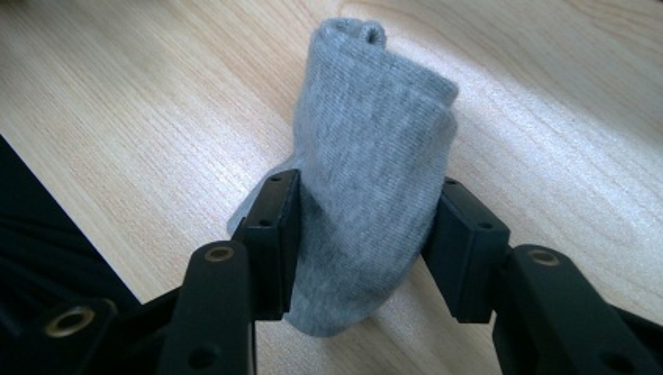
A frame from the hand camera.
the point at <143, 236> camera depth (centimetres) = 13.6
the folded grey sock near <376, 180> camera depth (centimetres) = 7.7
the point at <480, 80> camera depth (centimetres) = 11.5
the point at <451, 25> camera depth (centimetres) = 11.8
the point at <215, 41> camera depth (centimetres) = 13.7
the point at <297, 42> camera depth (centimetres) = 12.9
